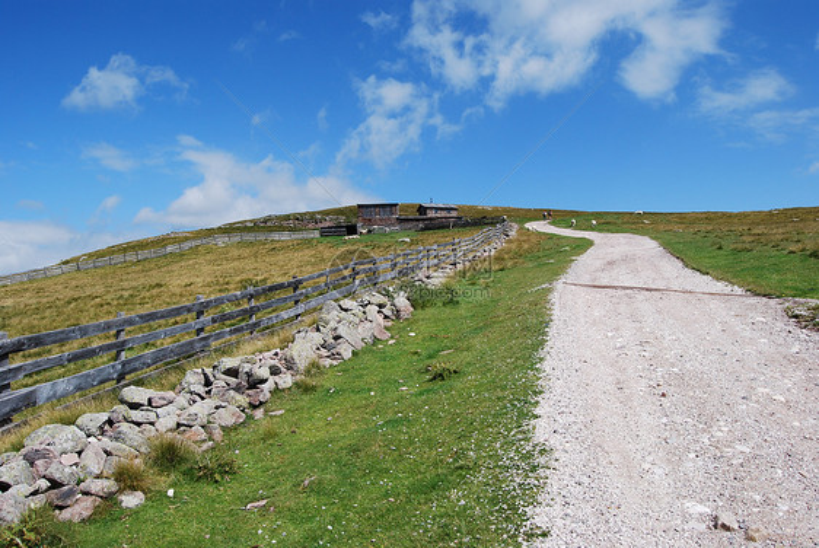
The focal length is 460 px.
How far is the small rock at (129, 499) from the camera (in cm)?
624.0
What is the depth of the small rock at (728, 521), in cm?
435.9
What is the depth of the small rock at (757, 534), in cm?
414.5
